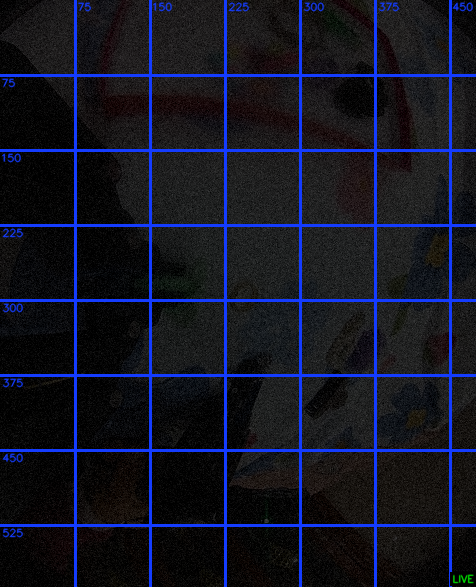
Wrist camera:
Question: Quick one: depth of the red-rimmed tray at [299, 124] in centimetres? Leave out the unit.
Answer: 11.2

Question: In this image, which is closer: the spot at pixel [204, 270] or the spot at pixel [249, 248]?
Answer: spot at pixel [204, 270]

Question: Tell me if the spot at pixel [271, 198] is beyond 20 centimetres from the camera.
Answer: No

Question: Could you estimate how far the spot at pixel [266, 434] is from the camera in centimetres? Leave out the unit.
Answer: 32.3

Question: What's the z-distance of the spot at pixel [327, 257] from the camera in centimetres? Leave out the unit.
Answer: 19.7

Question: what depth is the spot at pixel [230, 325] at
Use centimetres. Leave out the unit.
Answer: 17.9

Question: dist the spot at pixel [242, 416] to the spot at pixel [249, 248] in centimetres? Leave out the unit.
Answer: 15.9

